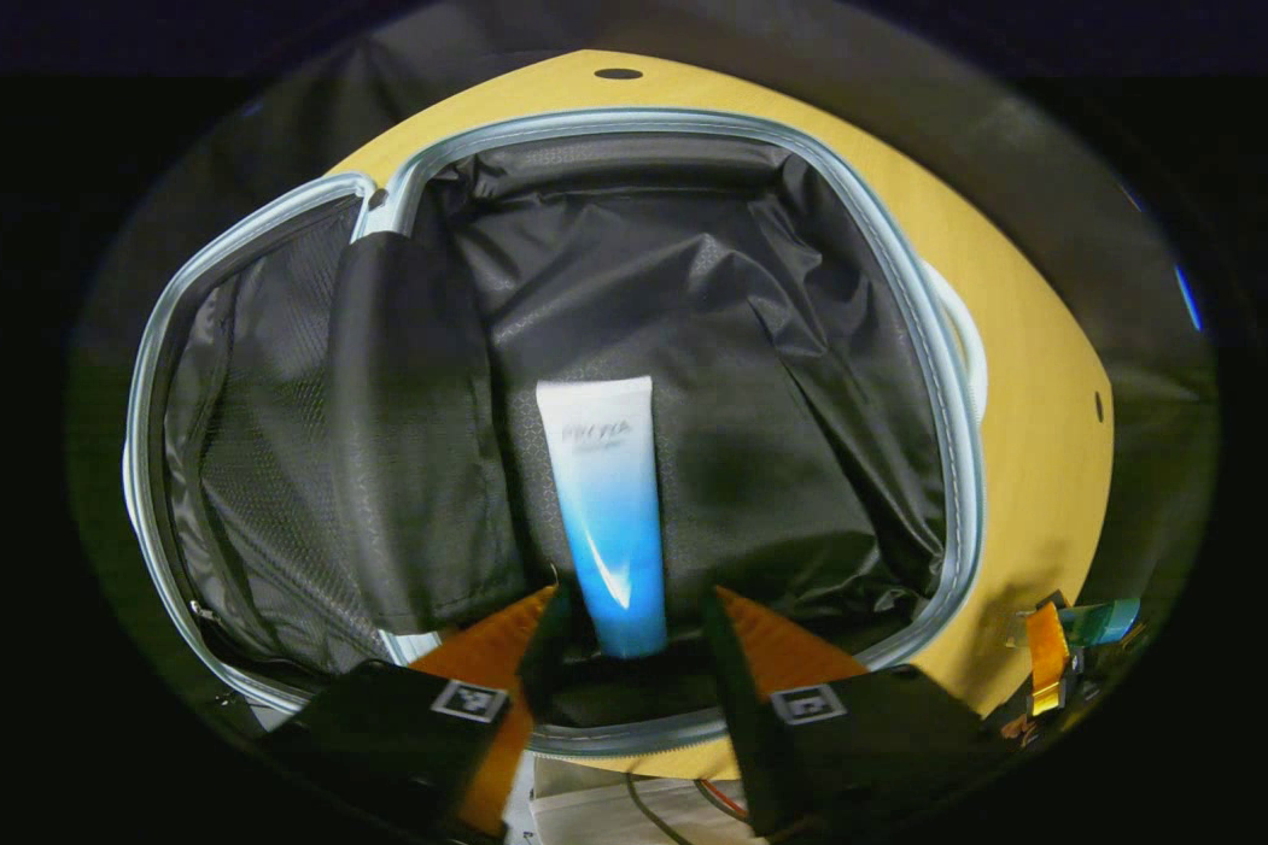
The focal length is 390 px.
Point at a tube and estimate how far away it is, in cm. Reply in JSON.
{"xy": [599, 432], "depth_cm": 14.7}
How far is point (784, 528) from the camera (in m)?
0.176
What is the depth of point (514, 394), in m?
0.168
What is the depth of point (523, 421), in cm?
16.8
